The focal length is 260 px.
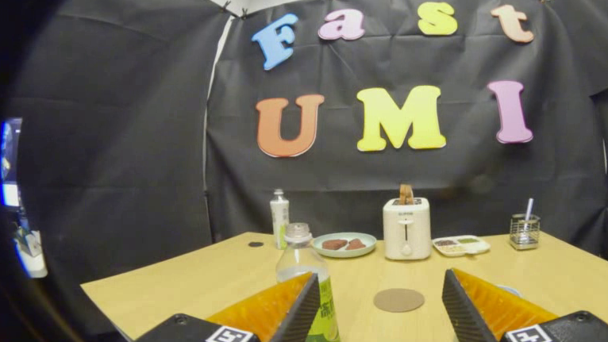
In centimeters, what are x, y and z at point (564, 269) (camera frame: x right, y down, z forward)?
(52.0, 25.3, 27.9)

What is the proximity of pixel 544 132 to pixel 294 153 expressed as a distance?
1.046 meters

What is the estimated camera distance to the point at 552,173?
2.088ft

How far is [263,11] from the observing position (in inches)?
49.27

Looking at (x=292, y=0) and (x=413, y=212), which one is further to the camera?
(x=292, y=0)

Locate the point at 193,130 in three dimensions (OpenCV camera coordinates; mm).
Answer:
(-536, -208, 1104)

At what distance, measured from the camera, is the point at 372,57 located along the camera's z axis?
982mm

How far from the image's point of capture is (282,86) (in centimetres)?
112.3

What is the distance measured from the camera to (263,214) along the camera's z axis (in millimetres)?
1067

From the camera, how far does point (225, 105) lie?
3.816 ft

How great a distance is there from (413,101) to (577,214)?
90.0 centimetres

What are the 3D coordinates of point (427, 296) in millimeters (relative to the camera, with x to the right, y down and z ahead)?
(205, 267, 372)

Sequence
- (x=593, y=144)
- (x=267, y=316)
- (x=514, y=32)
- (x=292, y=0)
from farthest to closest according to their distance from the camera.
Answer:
(x=292, y=0), (x=514, y=32), (x=593, y=144), (x=267, y=316)

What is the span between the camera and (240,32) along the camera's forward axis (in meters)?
1.271

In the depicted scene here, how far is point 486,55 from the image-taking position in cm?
77.7

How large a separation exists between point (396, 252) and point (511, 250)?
0.328m

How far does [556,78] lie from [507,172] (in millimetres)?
599

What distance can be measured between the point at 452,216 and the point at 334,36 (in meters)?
1.054

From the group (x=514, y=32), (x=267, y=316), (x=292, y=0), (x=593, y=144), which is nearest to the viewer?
(x=267, y=316)

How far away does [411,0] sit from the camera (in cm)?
93.1

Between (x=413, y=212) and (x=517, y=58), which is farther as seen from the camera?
(x=517, y=58)

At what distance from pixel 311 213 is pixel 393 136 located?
467 millimetres
